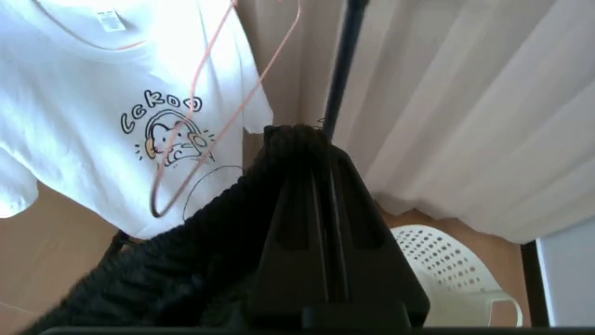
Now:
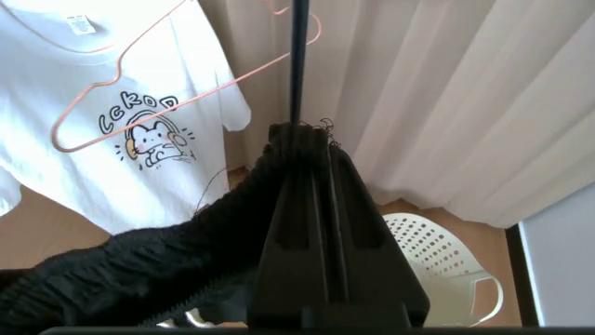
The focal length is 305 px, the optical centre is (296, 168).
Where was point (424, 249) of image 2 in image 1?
[437, 262]
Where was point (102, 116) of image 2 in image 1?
[124, 115]
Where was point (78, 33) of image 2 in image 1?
[108, 30]
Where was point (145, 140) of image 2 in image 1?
[164, 139]
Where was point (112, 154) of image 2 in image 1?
[131, 154]
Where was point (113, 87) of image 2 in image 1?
[137, 85]
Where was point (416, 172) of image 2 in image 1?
[435, 183]
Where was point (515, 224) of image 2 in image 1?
[532, 241]
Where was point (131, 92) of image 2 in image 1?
[155, 91]
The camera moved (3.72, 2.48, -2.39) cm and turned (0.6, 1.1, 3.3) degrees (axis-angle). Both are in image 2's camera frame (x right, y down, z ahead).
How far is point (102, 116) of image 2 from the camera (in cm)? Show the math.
In image 1: (124, 115)
Lens distortion: small
Without the rotation = (124, 115) rotated by (-0.6, -1.1, -3.3) degrees = (114, 128)
Disparity in x = 114 - 102 = 12 px
Pixels from centre = 114 - 296 = -182 px
Depth = (focal length * move right - pixels from centre * move ahead) / disparity = (305 * 3.72 - (-182) * (-2.39)) / 12 = (1134.6 - 434.98) / 12 = 699.62 / 12 = 58.3 cm
